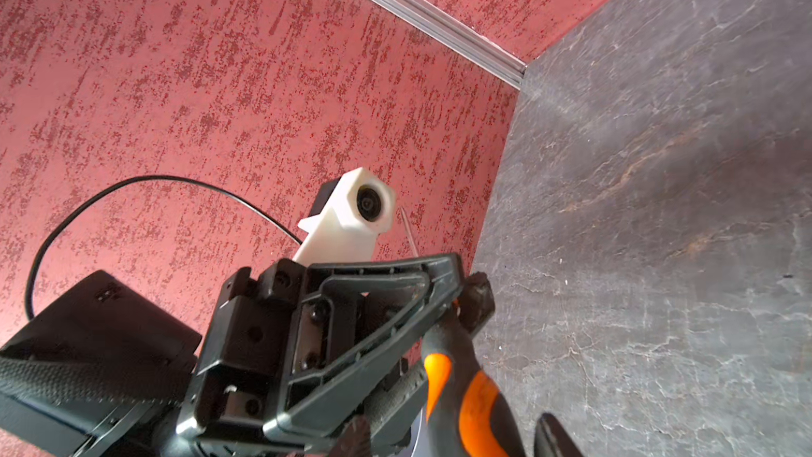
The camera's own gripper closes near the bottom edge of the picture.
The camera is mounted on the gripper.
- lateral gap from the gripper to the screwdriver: Right by 9 millimeters.
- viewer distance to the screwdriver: 87 millimeters.
